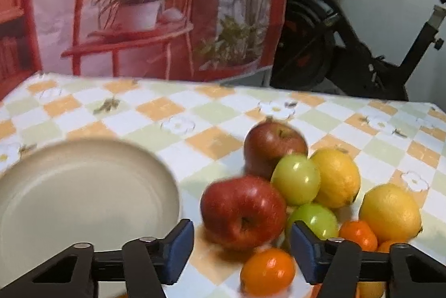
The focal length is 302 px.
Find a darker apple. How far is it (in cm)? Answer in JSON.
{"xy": [275, 145], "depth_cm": 26.1}
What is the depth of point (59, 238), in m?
0.196
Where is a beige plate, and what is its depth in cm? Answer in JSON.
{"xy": [79, 205], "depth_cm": 22.7}
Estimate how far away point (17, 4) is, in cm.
45.4
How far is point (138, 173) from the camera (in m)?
0.265
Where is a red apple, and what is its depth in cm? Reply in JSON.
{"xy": [243, 212], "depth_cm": 19.9}
